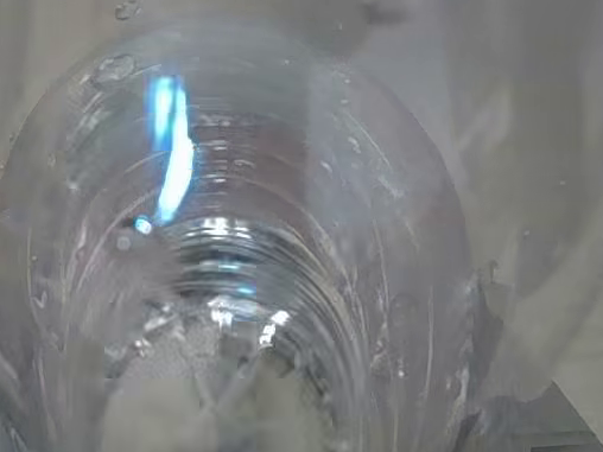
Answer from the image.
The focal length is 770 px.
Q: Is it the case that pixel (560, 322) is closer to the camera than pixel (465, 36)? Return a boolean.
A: True
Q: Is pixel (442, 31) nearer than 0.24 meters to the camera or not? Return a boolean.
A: False
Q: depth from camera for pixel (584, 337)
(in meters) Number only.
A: 0.282
